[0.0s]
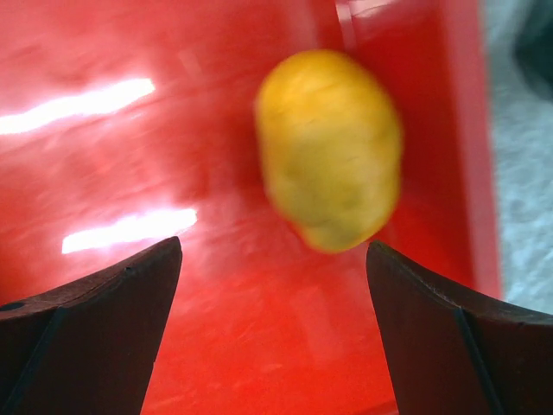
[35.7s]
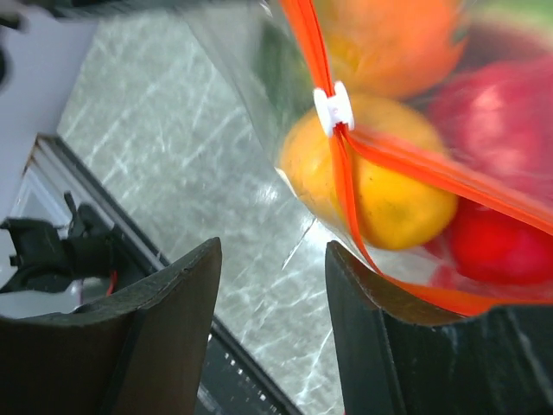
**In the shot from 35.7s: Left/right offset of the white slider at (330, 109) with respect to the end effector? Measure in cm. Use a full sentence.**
The lateral shift required before the jaws line up with the white slider at (330, 109) is 2.1 cm right.

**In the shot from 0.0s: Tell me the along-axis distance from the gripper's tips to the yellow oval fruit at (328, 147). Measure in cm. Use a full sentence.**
Along the gripper's pointing direction, the yellow oval fruit at (328, 147) lies ahead of the fingertips by 2.3 cm.

